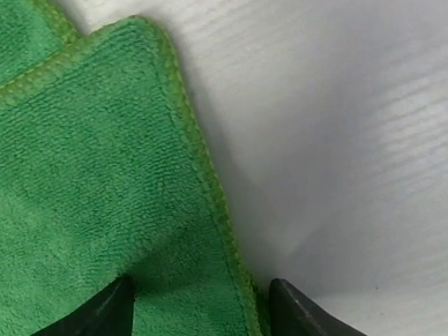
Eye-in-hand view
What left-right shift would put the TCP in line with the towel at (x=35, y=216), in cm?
left 5.5 cm
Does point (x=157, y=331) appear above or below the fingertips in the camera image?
below
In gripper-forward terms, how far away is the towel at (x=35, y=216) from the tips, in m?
0.019 m
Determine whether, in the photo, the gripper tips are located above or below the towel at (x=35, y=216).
below
